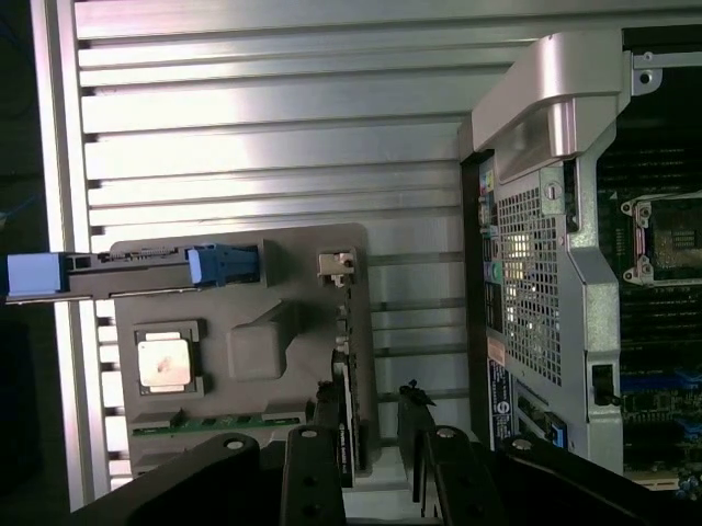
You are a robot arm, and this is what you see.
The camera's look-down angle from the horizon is 89 degrees.
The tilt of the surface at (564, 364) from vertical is 0 degrees.
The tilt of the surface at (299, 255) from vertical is 89 degrees.
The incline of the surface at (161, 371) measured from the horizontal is 1 degree.
